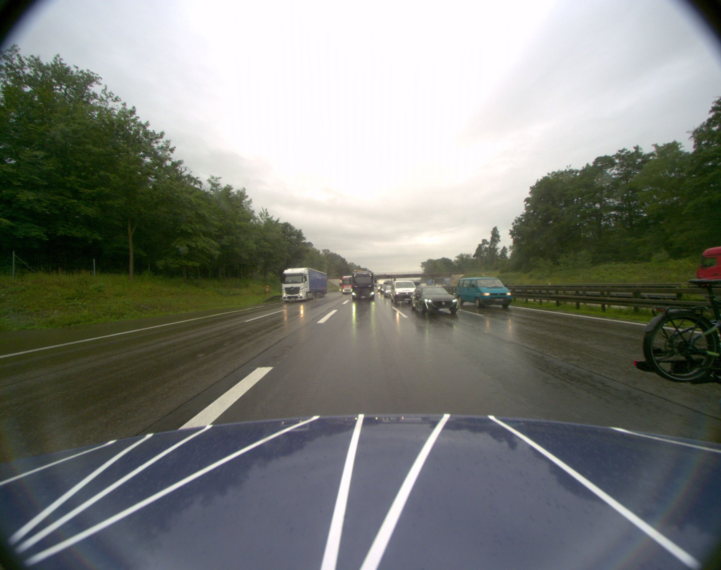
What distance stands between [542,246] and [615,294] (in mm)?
64756

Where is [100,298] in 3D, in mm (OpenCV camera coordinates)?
(-15910, 650, 15417)

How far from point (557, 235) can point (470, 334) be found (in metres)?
64.5

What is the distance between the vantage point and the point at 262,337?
8723 millimetres

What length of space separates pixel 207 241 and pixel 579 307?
96.6 feet

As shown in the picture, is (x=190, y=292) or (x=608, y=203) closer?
(x=190, y=292)

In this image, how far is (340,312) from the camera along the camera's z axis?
1554cm

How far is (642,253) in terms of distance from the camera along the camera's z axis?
137 ft

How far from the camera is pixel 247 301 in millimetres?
27929

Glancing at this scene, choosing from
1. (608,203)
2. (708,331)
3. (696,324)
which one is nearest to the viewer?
(708,331)

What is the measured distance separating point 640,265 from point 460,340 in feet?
152

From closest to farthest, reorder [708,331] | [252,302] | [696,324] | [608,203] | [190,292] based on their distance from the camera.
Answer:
[708,331], [696,324], [190,292], [252,302], [608,203]

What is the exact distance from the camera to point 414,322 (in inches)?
437

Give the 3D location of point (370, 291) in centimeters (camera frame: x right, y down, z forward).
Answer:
(91, 42, 2782)

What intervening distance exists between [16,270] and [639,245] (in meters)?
73.8

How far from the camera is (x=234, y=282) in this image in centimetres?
3617

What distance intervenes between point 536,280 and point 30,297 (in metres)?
68.8

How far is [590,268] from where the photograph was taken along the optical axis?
43.6 metres

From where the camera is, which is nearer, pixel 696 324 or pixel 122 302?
pixel 696 324

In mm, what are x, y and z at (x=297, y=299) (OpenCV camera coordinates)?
(-7060, 1262, 27875)

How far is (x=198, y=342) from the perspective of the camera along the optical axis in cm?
832

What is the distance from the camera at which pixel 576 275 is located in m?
45.1

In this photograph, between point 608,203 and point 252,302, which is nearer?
point 252,302
